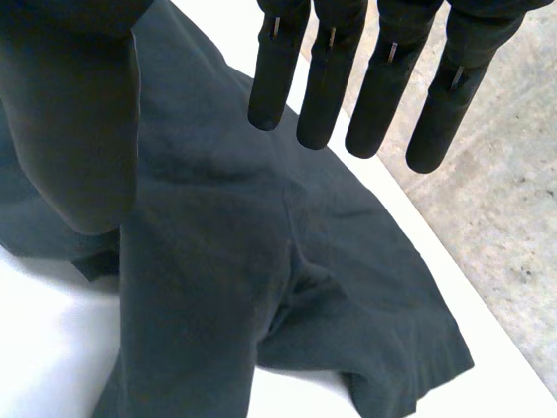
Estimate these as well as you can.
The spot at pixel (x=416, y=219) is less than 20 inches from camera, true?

No.

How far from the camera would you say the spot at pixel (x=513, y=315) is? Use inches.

22.5

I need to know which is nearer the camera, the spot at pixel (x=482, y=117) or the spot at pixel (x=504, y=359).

spot at pixel (x=504, y=359)

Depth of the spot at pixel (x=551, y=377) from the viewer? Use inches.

21.2

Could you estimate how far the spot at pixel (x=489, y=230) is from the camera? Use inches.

23.5

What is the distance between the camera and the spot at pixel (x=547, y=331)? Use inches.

21.4

